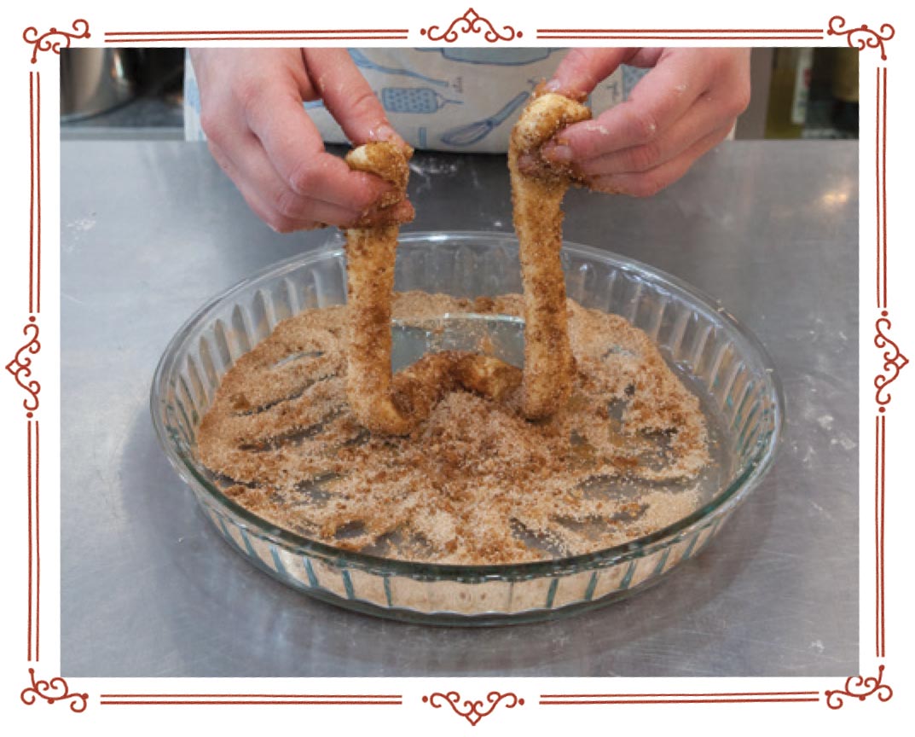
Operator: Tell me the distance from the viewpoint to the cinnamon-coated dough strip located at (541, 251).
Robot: 23.0 inches
